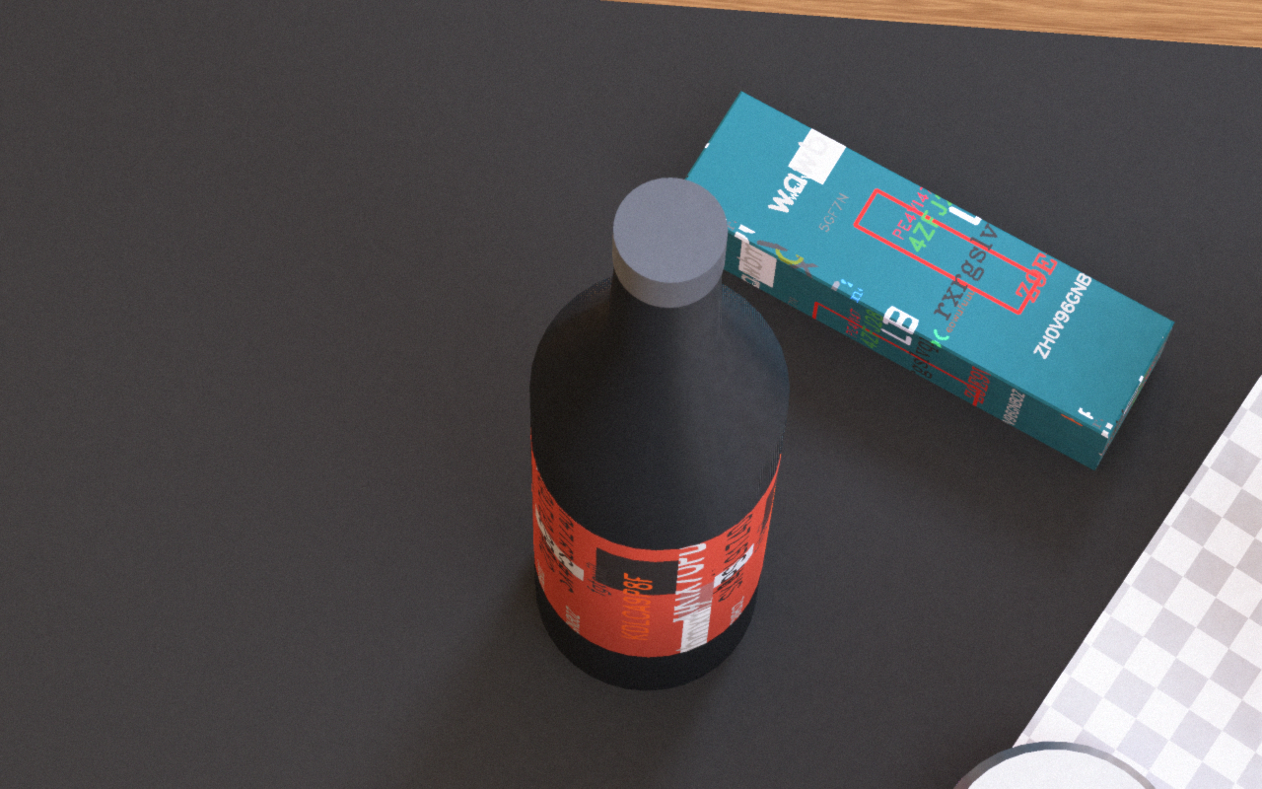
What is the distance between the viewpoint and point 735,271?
48.65 inches

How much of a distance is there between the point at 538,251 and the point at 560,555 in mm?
181

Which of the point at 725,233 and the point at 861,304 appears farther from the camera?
the point at 861,304

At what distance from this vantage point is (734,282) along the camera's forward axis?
1.24 metres

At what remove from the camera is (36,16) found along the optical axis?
1271 millimetres

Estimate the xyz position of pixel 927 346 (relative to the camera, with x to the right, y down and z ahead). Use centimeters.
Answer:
(10.1, -1.6, 120.1)

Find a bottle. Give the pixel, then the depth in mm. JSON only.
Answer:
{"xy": [655, 451], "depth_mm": 993}

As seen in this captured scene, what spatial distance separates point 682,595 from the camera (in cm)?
108.9

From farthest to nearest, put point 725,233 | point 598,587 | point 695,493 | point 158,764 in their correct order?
1. point 158,764
2. point 598,587
3. point 695,493
4. point 725,233

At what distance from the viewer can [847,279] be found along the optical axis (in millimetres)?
1203

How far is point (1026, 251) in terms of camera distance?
1.21 metres

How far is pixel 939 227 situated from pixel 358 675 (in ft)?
0.82

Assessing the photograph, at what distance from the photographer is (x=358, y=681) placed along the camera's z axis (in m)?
1.18

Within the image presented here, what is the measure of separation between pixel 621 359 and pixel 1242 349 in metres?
0.34

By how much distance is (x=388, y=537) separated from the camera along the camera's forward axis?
1203 millimetres

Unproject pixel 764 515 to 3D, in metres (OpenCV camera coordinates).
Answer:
(0.041, 0.037, 1.077)

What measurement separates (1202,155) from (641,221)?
15.71 inches

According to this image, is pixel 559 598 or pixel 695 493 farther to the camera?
pixel 559 598
